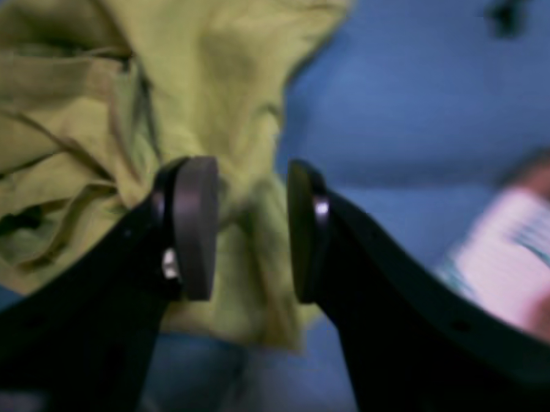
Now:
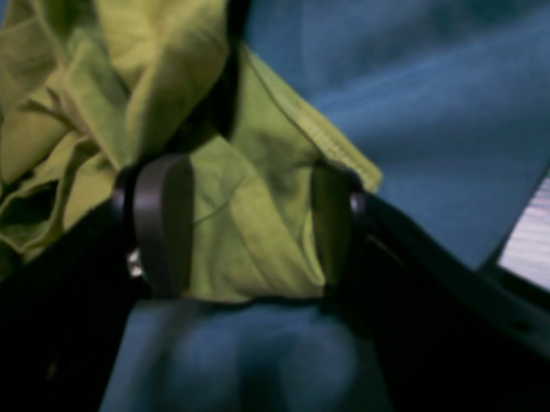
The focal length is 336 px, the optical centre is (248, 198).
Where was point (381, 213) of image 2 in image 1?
on the gripper
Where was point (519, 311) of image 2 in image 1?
on the gripper
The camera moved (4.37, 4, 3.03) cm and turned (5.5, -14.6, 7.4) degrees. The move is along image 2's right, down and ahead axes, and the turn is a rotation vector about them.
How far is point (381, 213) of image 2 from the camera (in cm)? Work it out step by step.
Match in image 1: it moves with the camera, so can't triangulate
Depth by eye: about 8.2 cm
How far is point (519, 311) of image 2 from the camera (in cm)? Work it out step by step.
Match in image 1: it moves with the camera, so can't triangulate
Depth by eye: about 5.5 cm
